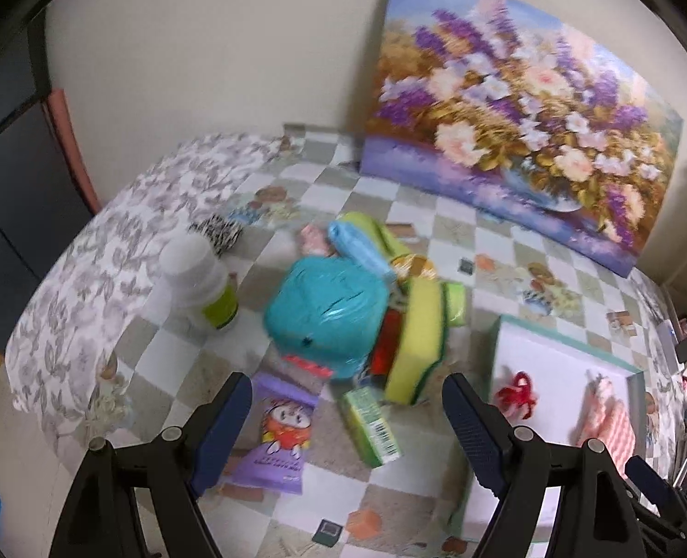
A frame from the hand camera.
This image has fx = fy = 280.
distance from pixel (x=334, y=79) to pixel (x=291, y=206) in centimetres? Just the number. 29.3
Straight-line distance, pixel (x=361, y=502) to pixel (x=449, y=396) in centimetres? Just the number. 16.5
What's the depth to pixel (x=291, y=206) in centimetres? Just the number. 40.4
